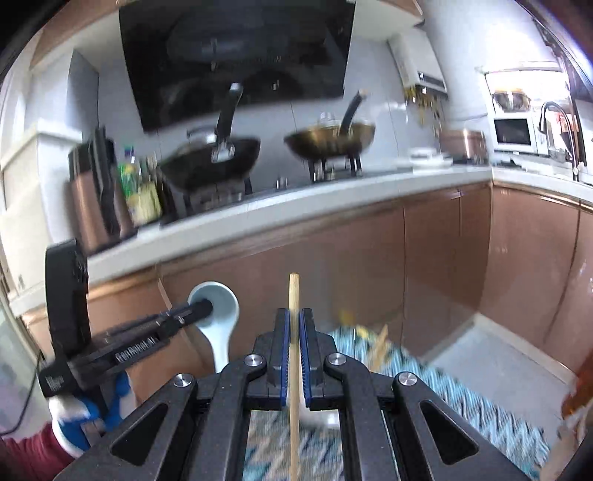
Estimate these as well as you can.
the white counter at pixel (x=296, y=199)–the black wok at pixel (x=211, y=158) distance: 26 centimeters
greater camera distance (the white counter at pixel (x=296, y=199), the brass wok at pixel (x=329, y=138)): The brass wok
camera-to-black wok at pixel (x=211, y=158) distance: 49 centimeters
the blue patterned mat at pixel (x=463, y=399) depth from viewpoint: 26 centimeters
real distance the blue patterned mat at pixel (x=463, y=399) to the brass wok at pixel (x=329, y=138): 72 centimeters
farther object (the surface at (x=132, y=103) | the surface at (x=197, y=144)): The surface at (x=132, y=103)
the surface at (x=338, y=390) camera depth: 7 centimeters
